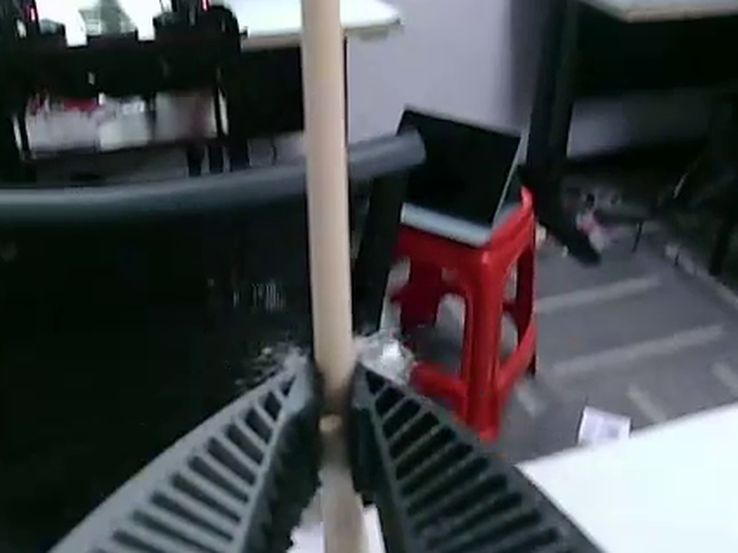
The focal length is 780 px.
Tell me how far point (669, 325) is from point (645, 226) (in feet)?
1.452

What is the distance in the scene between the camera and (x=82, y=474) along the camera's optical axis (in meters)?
0.776

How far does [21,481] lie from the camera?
76.4 cm

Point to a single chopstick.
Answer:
(317, 75)

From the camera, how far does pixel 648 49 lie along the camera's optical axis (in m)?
2.221

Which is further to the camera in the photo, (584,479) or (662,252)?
(662,252)

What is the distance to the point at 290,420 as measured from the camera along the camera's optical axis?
0.372 feet

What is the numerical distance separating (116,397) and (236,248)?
194mm

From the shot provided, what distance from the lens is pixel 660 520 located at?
509 mm

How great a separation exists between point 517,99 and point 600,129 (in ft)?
0.984

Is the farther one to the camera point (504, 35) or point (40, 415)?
point (504, 35)

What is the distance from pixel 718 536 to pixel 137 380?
0.498 meters

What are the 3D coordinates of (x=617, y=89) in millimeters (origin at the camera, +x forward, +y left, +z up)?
(2259, -726, 546)

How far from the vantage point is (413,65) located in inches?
85.99

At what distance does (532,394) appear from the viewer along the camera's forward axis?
5.503ft

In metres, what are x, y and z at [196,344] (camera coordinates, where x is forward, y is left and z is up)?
(0.730, 0.160, -0.062)

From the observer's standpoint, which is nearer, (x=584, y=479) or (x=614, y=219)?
(x=584, y=479)

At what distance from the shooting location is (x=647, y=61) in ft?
7.353
